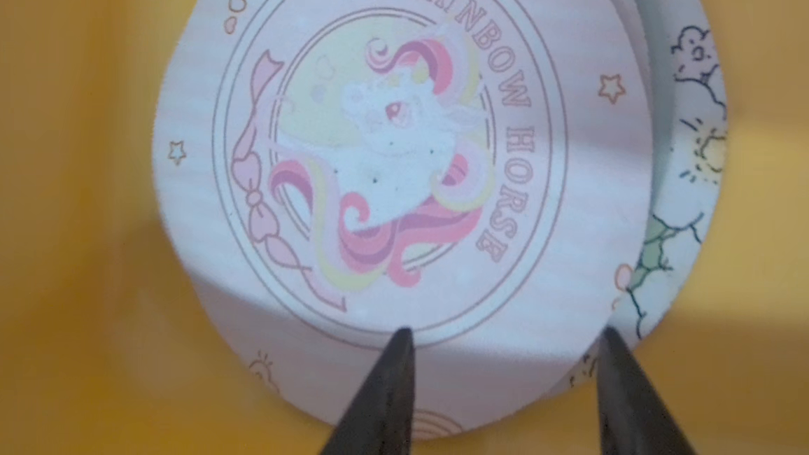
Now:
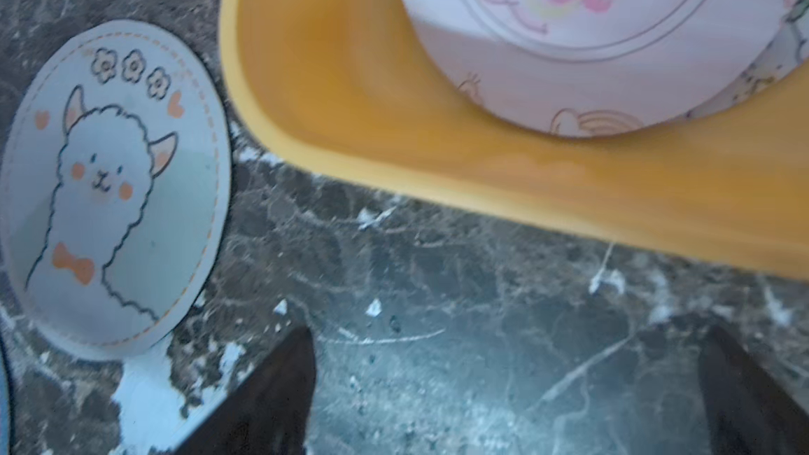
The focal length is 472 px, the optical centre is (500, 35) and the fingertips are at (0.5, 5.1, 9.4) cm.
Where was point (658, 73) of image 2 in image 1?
[478, 368]
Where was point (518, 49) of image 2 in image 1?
[313, 327]
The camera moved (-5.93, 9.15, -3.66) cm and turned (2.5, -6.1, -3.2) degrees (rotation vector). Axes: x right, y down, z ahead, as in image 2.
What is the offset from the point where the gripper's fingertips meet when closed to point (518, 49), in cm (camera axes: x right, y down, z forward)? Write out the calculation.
Match in image 1: (313, 327)
Lens distortion: small
With the camera's turn undone = (313, 327) rotated by (-2.5, 6.1, 3.2) degrees = (349, 335)
Shift in y = 335 - 49 = 286 px
Pixels from centre = 335 - 35 = 300 px
Depth = (focal length × move down - pixels from centre × move ahead) / shift = (472 × 9.15 - 300 × (-3.66)) / 286 = (4318.8 - (-1098)) / 286 = 5416.8 / 286 = 18.9 cm
Right of the camera = (x - centre x) × depth / focal length = (518 - 500) × 18.9 / 472 = 0.7 cm
Down from the camera = (y - centre y) × depth / focal length = (49 - 35) × 18.9 / 472 = 0.6 cm
Offset = (right, down, depth) - fingertips = (0.7, 0.6, 18.9) - (0.5, 5.1, 9.4) = (0.2, -4.5, 9.5) cm
Between the fingers? no
